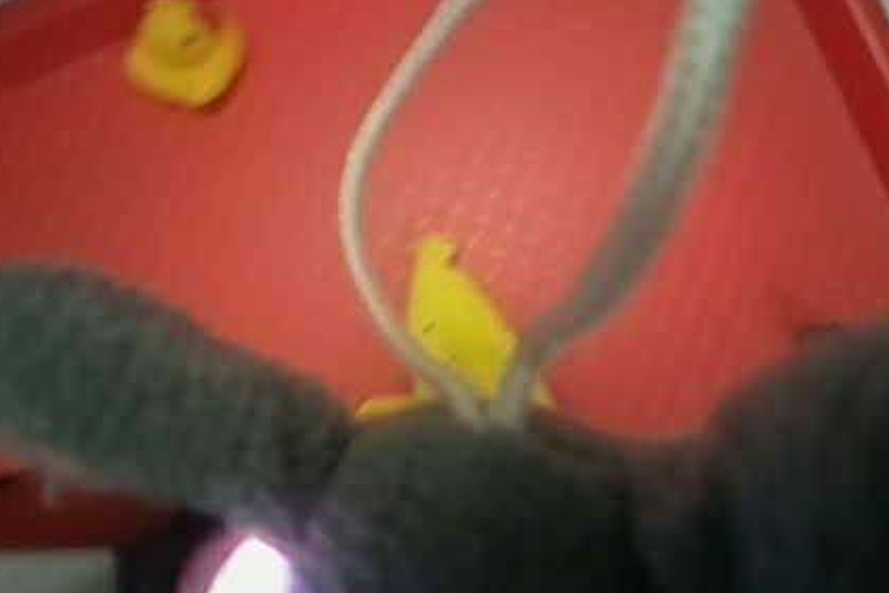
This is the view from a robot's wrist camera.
(1) Does the left side of the frame lie nearer to the red plastic tray at (x=15, y=144) than the right side does?
Solution: yes
(2) For someone facing the lens head-on, which arm, left or right, would have to reach across their body to touch the red plastic tray at (x=15, y=144)?
Solution: left
